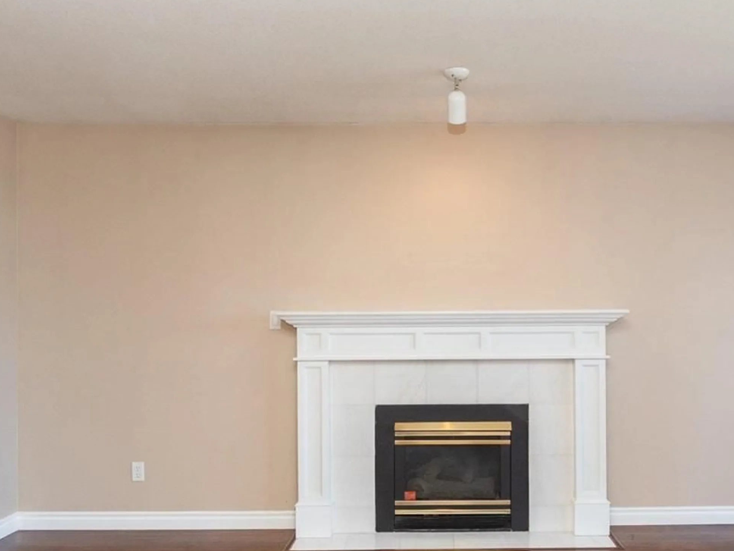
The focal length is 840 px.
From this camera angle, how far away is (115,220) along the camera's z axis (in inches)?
218

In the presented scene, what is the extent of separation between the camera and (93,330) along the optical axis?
5.46m

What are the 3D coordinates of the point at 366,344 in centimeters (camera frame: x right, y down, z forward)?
(0, 43, 518)

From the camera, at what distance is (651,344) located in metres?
5.17

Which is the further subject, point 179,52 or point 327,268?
point 327,268

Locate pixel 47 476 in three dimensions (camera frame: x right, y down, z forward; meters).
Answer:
(-2.01, 1.28, 5.42)

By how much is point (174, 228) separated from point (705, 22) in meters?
3.35

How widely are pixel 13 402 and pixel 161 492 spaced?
107 cm

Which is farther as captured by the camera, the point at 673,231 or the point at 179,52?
the point at 673,231

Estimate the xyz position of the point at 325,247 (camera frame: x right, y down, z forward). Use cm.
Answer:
(-25, -17, 540)

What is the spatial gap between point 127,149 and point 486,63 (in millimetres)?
2506

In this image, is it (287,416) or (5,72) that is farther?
(287,416)

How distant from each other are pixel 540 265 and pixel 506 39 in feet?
5.90

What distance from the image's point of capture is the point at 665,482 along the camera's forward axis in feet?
16.7

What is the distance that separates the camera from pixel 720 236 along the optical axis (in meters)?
5.19

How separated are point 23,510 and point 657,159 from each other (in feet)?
15.0

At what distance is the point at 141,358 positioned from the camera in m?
5.42

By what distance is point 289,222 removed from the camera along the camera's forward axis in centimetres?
544

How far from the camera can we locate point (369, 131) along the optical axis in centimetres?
543

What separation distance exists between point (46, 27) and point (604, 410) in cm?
355

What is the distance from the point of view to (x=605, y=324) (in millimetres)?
5063
